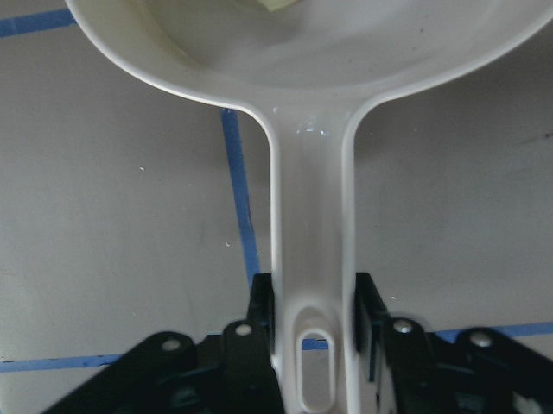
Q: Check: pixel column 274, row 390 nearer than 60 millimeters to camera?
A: No
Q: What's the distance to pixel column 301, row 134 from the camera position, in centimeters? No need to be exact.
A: 16
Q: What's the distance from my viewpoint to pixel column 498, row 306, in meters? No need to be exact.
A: 0.28
